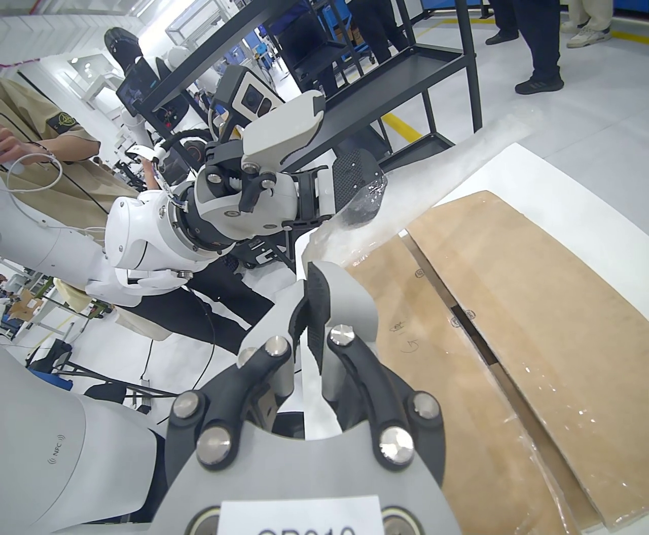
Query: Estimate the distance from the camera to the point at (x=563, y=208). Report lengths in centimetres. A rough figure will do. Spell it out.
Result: Thirty-nine centimetres.
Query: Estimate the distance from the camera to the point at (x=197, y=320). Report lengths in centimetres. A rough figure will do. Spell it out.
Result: Seventy-nine centimetres.
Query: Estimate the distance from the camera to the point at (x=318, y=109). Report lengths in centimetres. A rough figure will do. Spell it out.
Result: Eleven centimetres.
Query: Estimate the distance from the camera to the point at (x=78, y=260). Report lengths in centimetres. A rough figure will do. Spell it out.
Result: Thirty-nine centimetres.
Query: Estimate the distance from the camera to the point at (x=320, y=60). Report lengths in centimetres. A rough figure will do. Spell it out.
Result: One hundred twenty-nine centimetres.
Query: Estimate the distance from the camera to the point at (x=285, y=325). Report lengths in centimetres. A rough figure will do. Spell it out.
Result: Ten centimetres.
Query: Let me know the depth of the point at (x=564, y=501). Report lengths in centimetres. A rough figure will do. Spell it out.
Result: Twelve centimetres.
